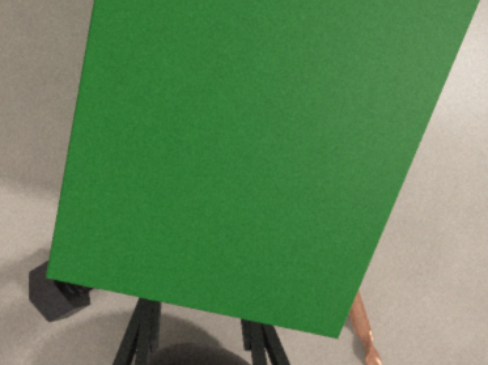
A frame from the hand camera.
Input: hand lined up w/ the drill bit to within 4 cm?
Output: No.
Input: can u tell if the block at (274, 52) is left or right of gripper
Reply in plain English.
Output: From what I can see, right.
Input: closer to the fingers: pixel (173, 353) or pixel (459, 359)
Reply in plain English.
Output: Should be pixel (173, 353).
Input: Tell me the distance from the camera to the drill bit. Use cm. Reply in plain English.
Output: 15.6 cm or so.
